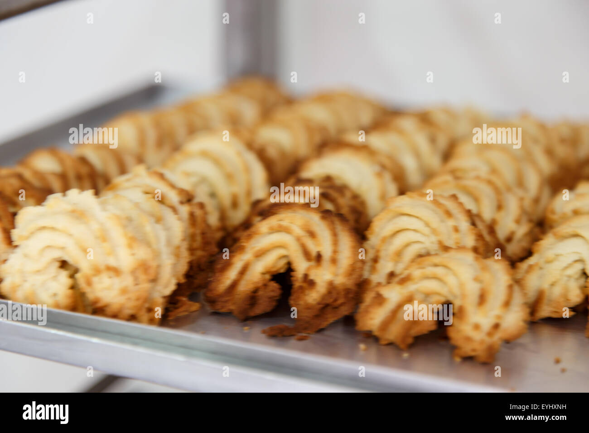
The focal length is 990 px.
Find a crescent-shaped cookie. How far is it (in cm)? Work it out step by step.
Position in the image: (457, 288)
Edge pixels: (359, 307), (524, 303)
Size in the image = √((524 − 359)² + (307 − 303)²) = 165 px
Actual size ≈ 6.3 cm
Distance = focal length × actual size ÷ size in the image = 990 × 6.3 ÷ 165 = 37.8 cm
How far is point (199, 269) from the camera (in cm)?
42.5
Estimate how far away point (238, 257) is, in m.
0.404
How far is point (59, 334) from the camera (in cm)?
37.3
